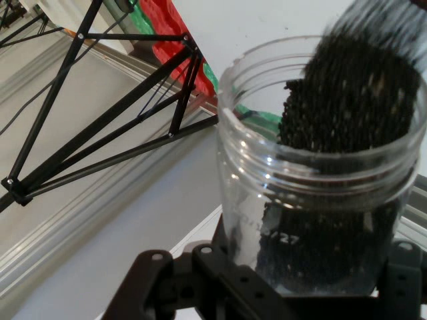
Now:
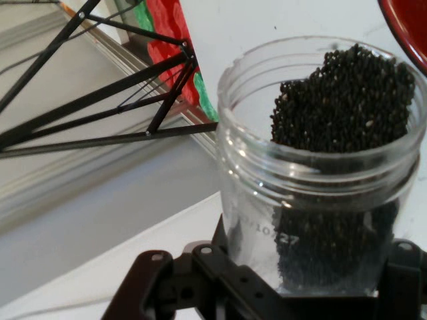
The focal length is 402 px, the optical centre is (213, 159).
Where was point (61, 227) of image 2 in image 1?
[114, 243]
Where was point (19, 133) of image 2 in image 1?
[52, 164]
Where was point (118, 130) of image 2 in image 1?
[144, 138]
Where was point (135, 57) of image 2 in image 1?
[144, 62]
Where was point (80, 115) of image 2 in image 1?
[105, 132]
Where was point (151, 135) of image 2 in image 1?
[175, 136]
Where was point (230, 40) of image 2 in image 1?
[228, 22]
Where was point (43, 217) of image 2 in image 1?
[95, 237]
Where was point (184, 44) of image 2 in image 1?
[185, 38]
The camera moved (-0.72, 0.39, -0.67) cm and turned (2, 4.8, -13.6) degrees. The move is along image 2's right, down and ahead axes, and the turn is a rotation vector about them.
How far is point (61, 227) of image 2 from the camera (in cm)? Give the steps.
Match in image 1: (114, 243)
Lens distortion: small
Corrected for the turn = (114, 243) rotated by (-2, -4.8, 13.6) degrees = (57, 229)
Parallax in x = 57 - 61 = -4 px, too small to triangulate
Depth ≈ 87.7 cm
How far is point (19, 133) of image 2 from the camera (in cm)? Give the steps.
Match in image 1: (52, 164)
Lens distortion: small
Corrected for the turn = (52, 164) rotated by (-2, -4.8, 13.6) degrees = (14, 135)
Parallax in x = 14 - 19 = -5 px, too small to triangulate
Depth ≈ 71.0 cm
